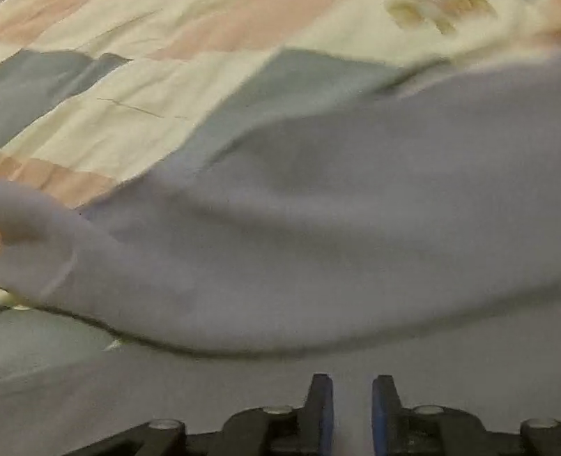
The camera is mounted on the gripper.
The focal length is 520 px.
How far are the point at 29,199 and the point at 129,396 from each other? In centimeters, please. approximately 13.8 centimeters
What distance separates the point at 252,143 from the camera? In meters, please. approximately 0.298 meters
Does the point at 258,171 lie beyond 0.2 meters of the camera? yes
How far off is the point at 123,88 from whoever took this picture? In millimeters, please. approximately 391 millimeters
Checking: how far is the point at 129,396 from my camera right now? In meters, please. approximately 0.228 meters
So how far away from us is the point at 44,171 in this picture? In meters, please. approximately 0.356 meters
